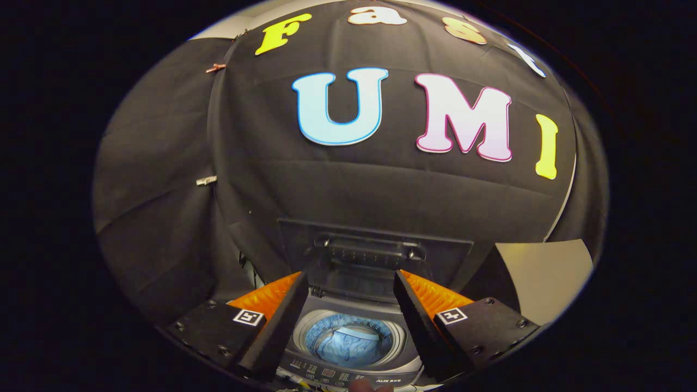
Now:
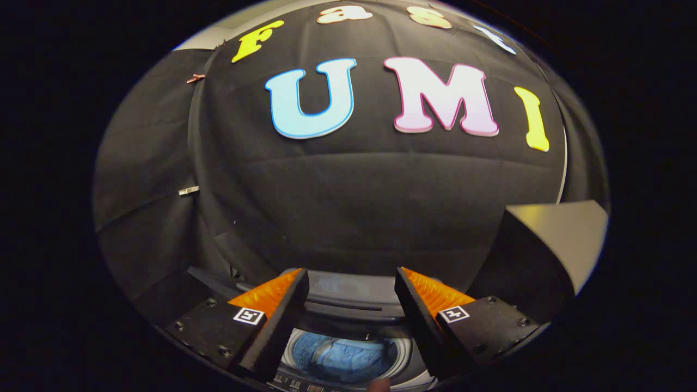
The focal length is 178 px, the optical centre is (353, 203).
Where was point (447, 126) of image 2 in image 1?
[465, 149]
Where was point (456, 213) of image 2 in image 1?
[458, 227]
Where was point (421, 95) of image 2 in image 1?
[446, 116]
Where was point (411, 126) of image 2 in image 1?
[432, 146]
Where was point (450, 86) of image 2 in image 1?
[475, 110]
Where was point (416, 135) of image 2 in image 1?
[435, 155]
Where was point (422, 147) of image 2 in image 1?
[439, 166]
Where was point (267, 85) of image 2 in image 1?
[294, 85]
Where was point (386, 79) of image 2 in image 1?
[415, 95]
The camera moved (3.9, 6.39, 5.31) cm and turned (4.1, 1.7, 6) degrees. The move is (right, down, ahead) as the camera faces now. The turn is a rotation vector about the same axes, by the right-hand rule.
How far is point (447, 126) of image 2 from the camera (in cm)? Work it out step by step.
Same point in image 1: (465, 149)
Lens distortion: too large to triangulate
Depth ≈ 41.7 cm
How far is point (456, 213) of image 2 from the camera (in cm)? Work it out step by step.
Same point in image 1: (458, 227)
Lens distortion: too large to triangulate
Depth ≈ 50.9 cm
